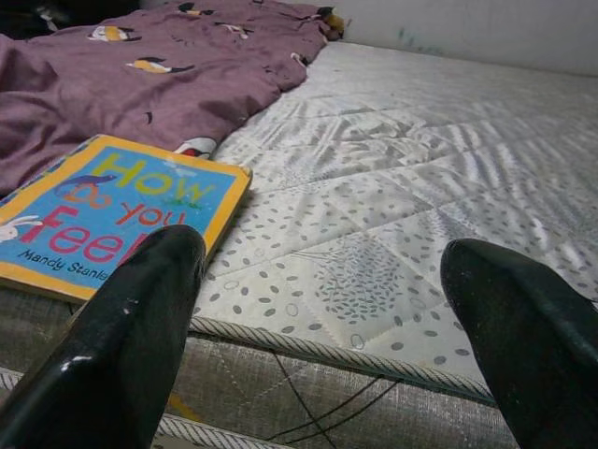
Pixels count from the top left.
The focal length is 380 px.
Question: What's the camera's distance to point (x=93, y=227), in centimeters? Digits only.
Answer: 28.0

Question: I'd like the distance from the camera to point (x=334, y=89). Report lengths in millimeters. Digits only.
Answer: 757

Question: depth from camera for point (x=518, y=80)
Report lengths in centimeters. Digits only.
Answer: 104.0

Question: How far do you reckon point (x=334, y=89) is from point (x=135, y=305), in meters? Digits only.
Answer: 0.753

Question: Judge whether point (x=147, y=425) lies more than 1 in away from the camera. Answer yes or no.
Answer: Yes.

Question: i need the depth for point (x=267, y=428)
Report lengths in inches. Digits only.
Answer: 9.2

